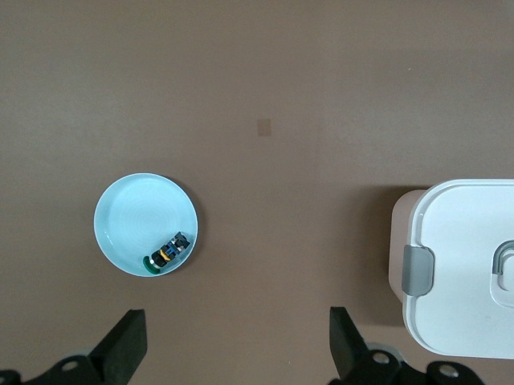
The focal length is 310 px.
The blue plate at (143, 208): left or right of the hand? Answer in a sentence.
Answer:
To line up with the blue plate at (143, 208), the gripper must shift left.
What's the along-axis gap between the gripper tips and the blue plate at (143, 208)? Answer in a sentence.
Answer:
For the fingertips to be even with the blue plate at (143, 208), the arm must advance 39.8 centimeters.
